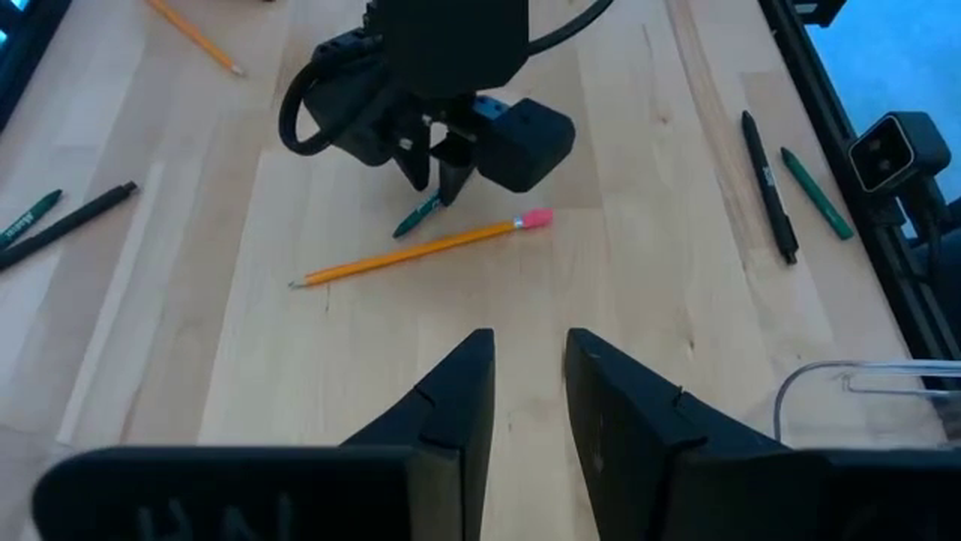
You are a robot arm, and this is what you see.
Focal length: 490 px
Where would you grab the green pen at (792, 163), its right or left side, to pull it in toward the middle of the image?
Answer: left
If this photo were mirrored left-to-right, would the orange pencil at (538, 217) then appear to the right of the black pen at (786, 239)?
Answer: yes
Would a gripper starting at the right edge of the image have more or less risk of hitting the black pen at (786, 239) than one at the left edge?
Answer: more
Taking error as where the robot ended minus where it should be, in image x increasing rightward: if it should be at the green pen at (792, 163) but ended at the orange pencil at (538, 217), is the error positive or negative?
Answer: negative
